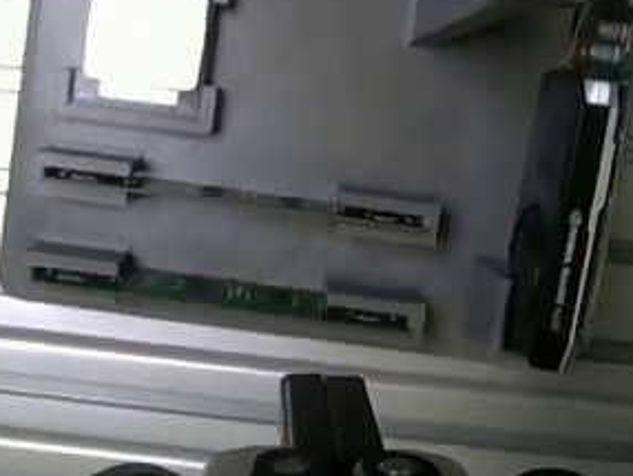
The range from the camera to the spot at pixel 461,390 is 35.0cm.
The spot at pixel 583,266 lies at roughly 26.4cm from the camera.
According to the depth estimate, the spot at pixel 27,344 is 34.1cm from the camera.
